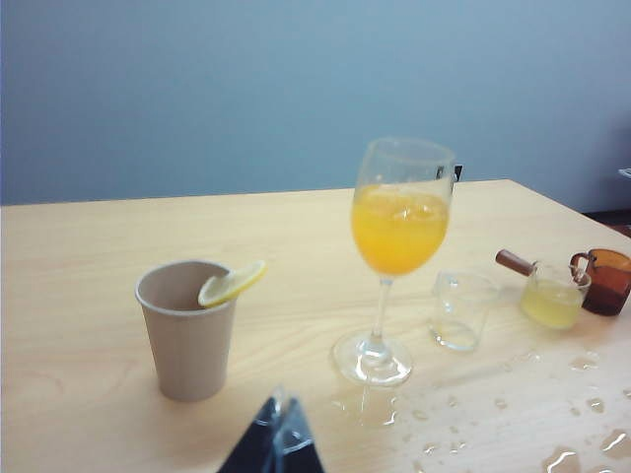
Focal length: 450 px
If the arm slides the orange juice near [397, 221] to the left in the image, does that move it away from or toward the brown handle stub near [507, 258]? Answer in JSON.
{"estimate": "away from"}
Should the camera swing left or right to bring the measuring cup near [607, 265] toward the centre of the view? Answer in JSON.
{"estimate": "right"}
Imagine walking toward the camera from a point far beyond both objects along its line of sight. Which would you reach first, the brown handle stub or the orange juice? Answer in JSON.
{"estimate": "the brown handle stub"}
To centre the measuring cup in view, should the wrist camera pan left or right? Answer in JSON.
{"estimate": "right"}
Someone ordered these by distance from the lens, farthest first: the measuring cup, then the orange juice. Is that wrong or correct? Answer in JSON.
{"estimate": "correct"}
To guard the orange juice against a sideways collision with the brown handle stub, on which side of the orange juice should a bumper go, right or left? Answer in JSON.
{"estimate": "right"}
